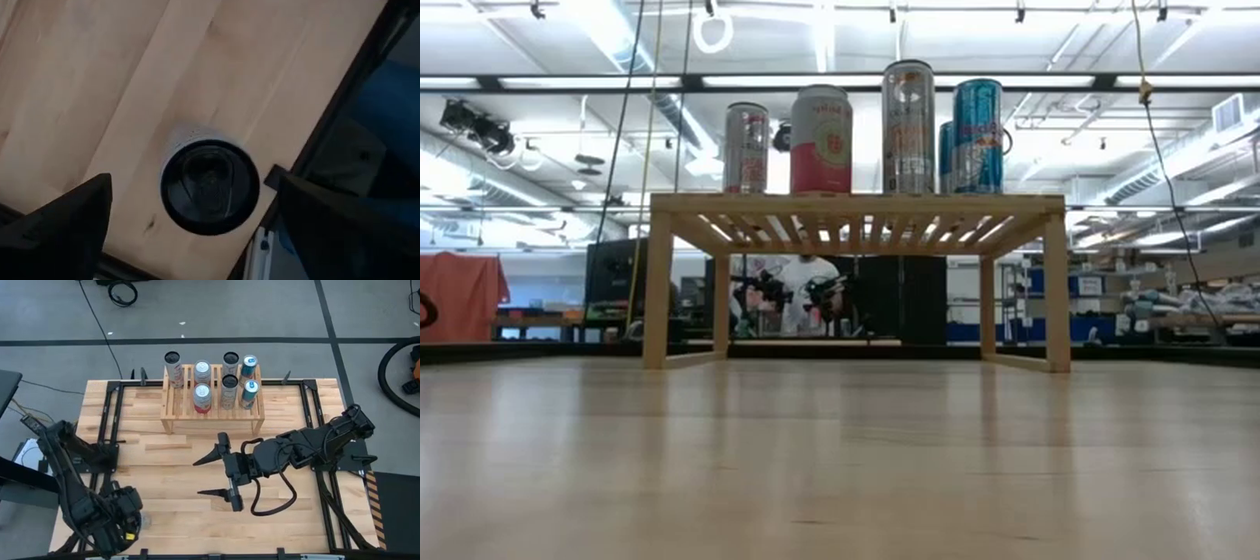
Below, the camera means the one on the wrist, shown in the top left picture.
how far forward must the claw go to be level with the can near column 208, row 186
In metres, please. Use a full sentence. The approach-axis offset between the TCP and the can near column 208, row 186 is 0.051 m.
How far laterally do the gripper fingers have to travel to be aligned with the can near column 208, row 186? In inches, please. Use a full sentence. Taken left-right from the claw, the can near column 208, row 186 is located 0.4 in to the right.
